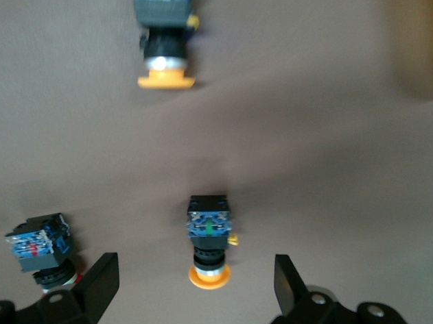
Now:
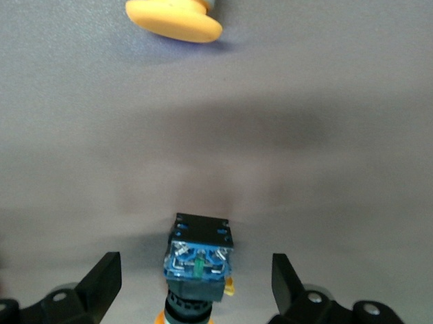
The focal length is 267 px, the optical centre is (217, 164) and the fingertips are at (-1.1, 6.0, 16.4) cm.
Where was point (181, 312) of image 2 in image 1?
[203, 258]
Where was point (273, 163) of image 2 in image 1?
[250, 152]
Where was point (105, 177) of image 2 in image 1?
[141, 179]
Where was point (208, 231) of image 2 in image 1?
[211, 203]
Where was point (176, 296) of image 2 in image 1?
[198, 248]
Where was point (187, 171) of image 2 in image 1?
[192, 167]
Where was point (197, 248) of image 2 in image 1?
[206, 214]
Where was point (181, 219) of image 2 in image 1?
[194, 199]
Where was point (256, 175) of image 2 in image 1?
[238, 163]
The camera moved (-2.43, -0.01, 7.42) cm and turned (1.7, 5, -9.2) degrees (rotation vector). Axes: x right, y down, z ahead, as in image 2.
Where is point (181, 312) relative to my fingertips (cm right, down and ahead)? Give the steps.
In image 1: (203, 258)
Lens distortion: small
Without the rotation = (203, 258) rotated by (-1.7, -5, 9.2) degrees = (163, 263)
Disparity in y = 263 - 312 = -49 px
Pixels from centre = 263 - 164 = 99 px
Depth = (focal length * move down - pixels from centre * move ahead) / disparity = (267 * (-0.01) - 99 * 7.42) / (-49) = (-2.67 - 734.58) / (-49) = -737.25 / (-49) = 15.0 cm
Right of the camera = (x - centre x) * depth / focal length = (181 - 217) * 15.0 / 267 = -2.0 cm
Down from the camera = (y - centre y) * depth / focal length = (312 - 164) * 15.0 / 267 = 8.3 cm
From the fingertips = (right, down, depth) - fingertips = (-2.0, 8.3, 15.0) - (-1.1, 6.0, 16.4) = (-0.9, 2.3, -1.4) cm
Between the fingers? no
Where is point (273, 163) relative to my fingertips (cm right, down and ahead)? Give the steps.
In image 1: (250, 152)
Lens distortion: small
Without the rotation = (250, 152) rotated by (-1.7, -5, 9.2) degrees = (227, 163)
Disparity in x = 227 - 273 = -46 px
Pixels from centre = 227 - 217 = 10 px
Depth = (focal length * move right - pixels from centre * move ahead) / disparity = (267 * (-2.43) - 10 * 7.42) / (-46) = (-648.81 - 74.2) / (-46) = -723.01 / (-46) = 15.7 cm
Right of the camera = (x - centre x) * depth / focal length = (273 - 217) * 15.7 / 267 = 3.3 cm
Down from the camera = (y - centre y) * depth / focal length = (163 - 164) * 15.7 / 267 = -0.1 cm
From the fingertips = (right, down, depth) - fingertips = (3.3, -0.1, 15.7) - (-1.1, 6.0, 16.4) = (4.4, -6.1, -0.7) cm
Between the fingers? no
